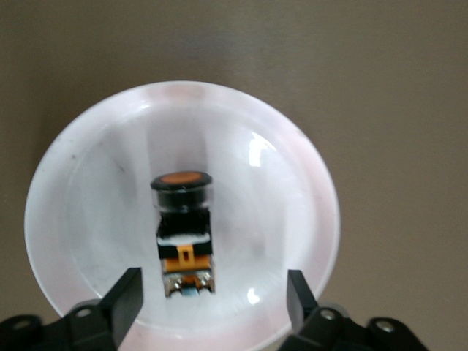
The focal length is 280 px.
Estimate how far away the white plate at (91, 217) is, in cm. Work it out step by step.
True size ≈ 18.3 cm
Opposite edges: (25, 216), (338, 216)
Size in pixels = 338 - 25 = 313 px
Distance = focal length * true size / size in pixels = 280 * 18.3 / 313 = 16.4 cm
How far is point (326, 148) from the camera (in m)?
0.18
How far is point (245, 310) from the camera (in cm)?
20.1
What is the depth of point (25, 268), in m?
0.18
